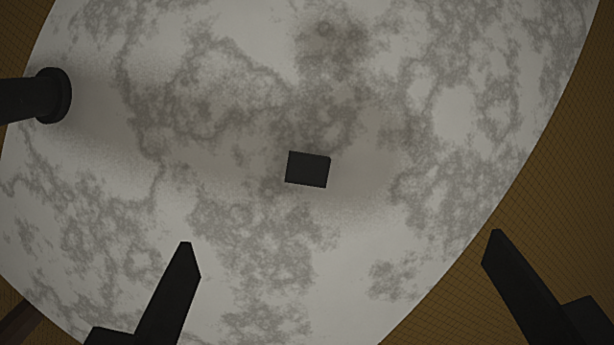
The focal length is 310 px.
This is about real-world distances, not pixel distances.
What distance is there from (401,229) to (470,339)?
1455 mm

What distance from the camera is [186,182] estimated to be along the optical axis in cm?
40.4

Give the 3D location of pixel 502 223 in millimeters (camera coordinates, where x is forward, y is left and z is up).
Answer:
(1177, -880, -231)

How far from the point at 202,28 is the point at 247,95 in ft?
0.365

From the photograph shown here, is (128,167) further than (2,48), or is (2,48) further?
(2,48)

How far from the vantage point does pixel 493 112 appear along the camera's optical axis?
40.0cm

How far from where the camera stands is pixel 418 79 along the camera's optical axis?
38.5cm

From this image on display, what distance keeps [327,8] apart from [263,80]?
0.420ft

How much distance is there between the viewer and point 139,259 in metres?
0.430

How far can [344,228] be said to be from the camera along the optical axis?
1.415ft

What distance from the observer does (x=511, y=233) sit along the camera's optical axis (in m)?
1.194

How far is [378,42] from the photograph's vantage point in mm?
371

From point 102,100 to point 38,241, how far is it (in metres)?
0.322

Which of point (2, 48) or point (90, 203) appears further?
point (2, 48)

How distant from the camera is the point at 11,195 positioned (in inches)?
15.45

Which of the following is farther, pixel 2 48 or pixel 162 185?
pixel 2 48

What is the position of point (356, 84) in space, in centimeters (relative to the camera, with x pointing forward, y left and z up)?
(38.4, -6.4, 11.4)

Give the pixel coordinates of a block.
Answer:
(307,169)
